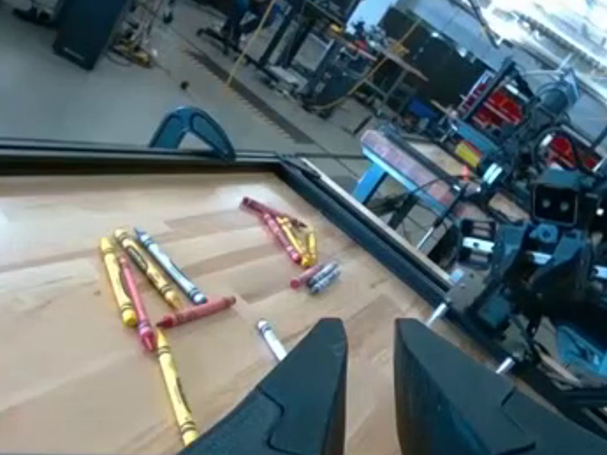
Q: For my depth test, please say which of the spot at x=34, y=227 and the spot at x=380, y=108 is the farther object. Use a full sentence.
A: Between the spot at x=380, y=108 and the spot at x=34, y=227, the one that lies farther from the camera is the spot at x=380, y=108.
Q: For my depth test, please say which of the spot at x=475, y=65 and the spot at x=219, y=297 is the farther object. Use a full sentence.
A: Between the spot at x=219, y=297 and the spot at x=475, y=65, the one that lies farther from the camera is the spot at x=475, y=65.
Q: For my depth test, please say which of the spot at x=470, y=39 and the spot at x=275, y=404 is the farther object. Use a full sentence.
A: Between the spot at x=275, y=404 and the spot at x=470, y=39, the one that lies farther from the camera is the spot at x=470, y=39.
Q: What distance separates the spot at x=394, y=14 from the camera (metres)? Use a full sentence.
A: The picture puts the spot at x=394, y=14 at a depth of 4.54 meters.
